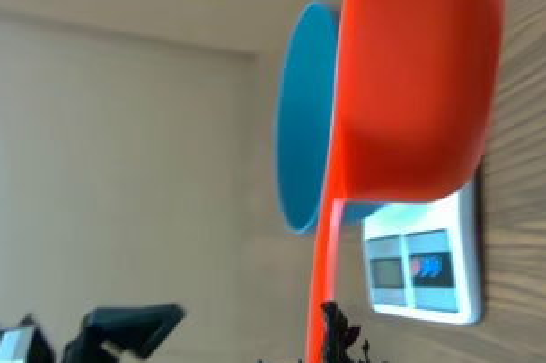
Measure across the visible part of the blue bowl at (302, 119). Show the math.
Actual size ≈ 16.8 cm
Opposite edges: (291, 228), (316, 3)
Size in the image = sqrt((316 - 291)^2 + (228 - 3)^2) = 226 px
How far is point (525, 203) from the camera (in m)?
0.341
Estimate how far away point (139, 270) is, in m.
1.117
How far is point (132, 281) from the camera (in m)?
1.110
